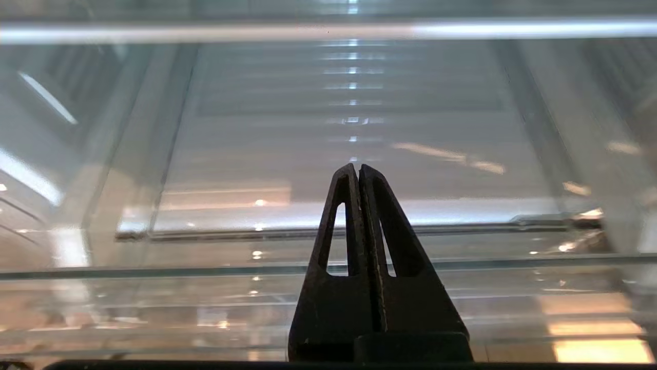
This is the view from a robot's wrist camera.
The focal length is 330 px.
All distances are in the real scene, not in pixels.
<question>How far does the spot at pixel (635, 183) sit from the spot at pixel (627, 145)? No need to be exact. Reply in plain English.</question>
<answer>35 millimetres or so.</answer>
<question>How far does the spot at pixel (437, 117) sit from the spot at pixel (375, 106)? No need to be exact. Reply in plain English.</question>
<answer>66 millimetres or so.</answer>
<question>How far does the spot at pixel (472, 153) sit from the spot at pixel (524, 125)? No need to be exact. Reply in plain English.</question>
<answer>68 millimetres or so.</answer>
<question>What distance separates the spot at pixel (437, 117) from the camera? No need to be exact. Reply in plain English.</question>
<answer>Roughly 352 millimetres.</answer>
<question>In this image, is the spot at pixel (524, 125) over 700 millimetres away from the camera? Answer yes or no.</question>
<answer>No.</answer>
